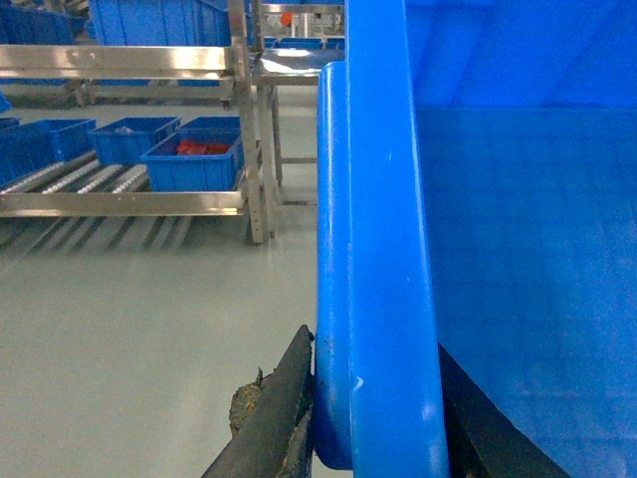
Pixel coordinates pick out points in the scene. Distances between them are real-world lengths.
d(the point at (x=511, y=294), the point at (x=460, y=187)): 0.075 m
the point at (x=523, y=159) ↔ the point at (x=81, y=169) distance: 2.192 m
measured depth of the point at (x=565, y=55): 0.231 m
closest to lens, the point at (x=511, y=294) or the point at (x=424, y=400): the point at (x=424, y=400)
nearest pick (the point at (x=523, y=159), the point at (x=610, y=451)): the point at (x=610, y=451)
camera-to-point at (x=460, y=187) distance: 0.265 m
